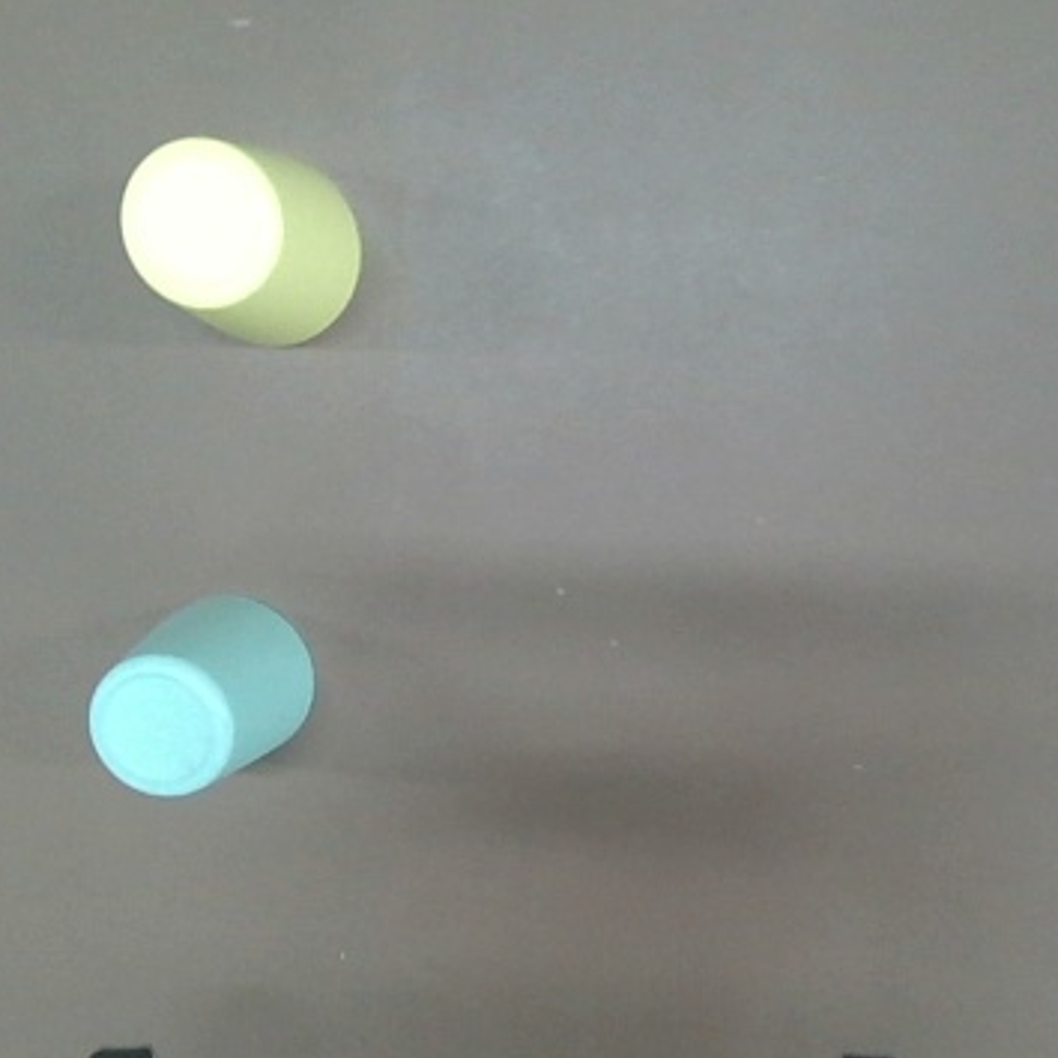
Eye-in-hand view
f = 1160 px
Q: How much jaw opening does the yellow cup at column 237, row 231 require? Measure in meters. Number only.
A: 0.062
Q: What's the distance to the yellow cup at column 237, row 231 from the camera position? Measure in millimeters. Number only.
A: 396
